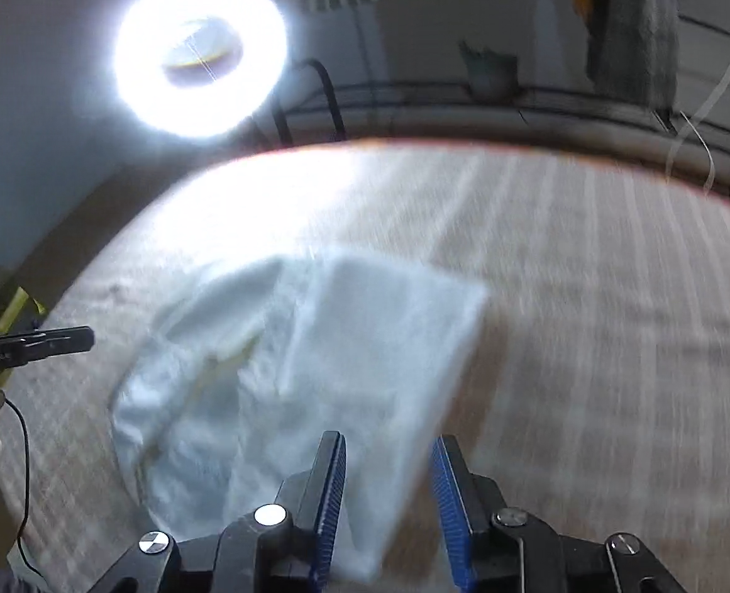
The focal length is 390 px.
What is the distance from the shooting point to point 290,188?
0.492 meters

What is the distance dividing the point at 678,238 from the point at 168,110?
0.718 metres

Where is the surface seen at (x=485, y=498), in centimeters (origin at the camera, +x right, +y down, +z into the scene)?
(2.9, 4.7, 8.0)

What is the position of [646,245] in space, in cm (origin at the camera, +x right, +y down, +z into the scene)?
(26.3, -5.6, 29.6)

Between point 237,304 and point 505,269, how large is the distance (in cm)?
21.0

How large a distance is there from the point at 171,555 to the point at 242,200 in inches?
20.29

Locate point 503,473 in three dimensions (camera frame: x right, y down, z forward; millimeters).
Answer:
(78, 98, 192)

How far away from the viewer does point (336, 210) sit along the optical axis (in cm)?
41.6

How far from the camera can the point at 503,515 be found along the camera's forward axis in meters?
0.070

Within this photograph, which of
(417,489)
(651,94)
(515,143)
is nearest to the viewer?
(417,489)

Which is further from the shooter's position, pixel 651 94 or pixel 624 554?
pixel 651 94

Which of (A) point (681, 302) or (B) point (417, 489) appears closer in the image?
(B) point (417, 489)

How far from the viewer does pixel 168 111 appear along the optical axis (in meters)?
0.528

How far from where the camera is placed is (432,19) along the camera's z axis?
3.512 ft

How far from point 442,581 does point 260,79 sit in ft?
2.276

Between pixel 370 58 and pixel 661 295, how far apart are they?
1.360 m

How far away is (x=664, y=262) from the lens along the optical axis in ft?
0.921

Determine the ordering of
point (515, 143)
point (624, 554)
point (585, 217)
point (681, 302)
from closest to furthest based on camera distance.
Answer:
point (624, 554) < point (681, 302) < point (585, 217) < point (515, 143)

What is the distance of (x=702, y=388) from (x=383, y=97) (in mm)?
1144

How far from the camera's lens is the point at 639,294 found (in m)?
0.256

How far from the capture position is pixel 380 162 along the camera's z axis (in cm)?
48.2

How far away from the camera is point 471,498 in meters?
0.079

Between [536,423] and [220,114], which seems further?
[220,114]
